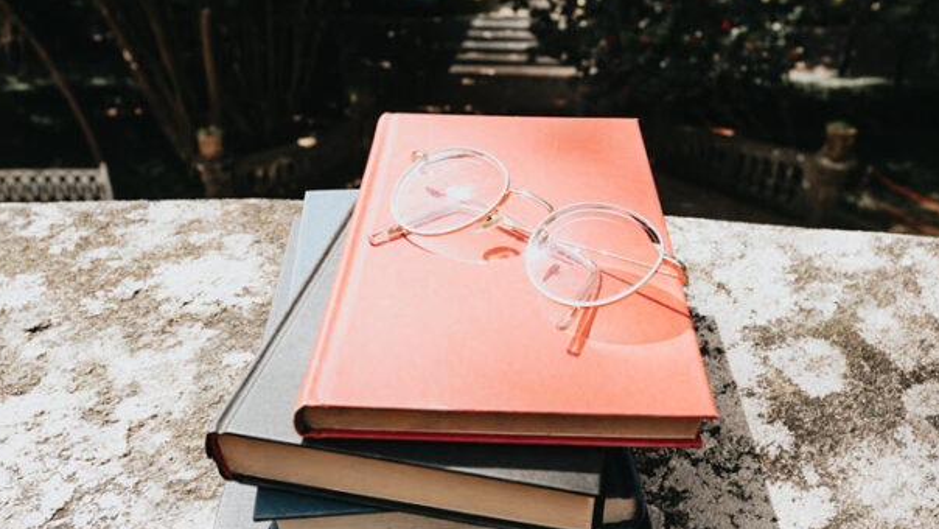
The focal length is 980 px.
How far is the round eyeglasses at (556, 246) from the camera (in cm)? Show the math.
Edge pixels: (393, 184), (646, 282)
Physical span ≈ 11.7 cm
Span in the image = √((646 − 393)² + (282 − 184)²) = 271 px
Distance from the camera = focal length × physical span / span in the image = 980 × 11.7 / 271 = 42.3 cm
